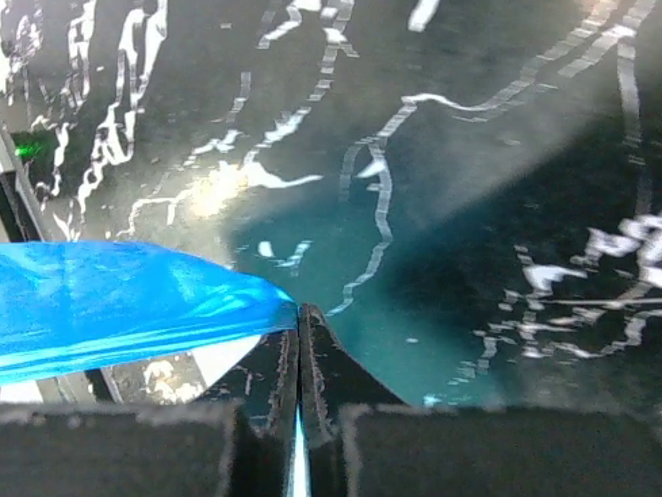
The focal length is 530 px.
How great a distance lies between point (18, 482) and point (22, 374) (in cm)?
10.0

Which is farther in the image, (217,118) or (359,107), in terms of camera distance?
(217,118)

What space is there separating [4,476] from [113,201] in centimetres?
25.5

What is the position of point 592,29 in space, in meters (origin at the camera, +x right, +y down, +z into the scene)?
(0.050, -0.042, 0.103)

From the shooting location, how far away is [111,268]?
5.82 inches

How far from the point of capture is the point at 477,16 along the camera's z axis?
117 mm

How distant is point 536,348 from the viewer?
0.414 ft

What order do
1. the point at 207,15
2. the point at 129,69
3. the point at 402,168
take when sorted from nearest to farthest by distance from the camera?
the point at 402,168
the point at 207,15
the point at 129,69

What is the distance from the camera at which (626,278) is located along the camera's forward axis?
0.109 m

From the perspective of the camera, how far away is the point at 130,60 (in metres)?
0.222

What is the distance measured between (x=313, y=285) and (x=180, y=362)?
0.113 metres

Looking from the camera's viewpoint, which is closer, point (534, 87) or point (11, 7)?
point (534, 87)

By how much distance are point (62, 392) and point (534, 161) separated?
39.9 centimetres

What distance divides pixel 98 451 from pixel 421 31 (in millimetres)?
120

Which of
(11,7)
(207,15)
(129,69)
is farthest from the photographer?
(11,7)

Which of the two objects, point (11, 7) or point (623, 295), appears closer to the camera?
point (623, 295)

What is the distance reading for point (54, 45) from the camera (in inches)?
10.69

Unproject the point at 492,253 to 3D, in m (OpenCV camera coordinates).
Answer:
(0.038, 0.001, 0.128)

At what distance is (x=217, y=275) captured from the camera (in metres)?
0.151

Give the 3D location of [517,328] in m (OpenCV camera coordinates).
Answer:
(0.044, 0.019, 0.128)

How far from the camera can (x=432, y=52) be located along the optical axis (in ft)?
0.415

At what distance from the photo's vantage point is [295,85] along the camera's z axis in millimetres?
160

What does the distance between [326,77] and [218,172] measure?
0.213 ft
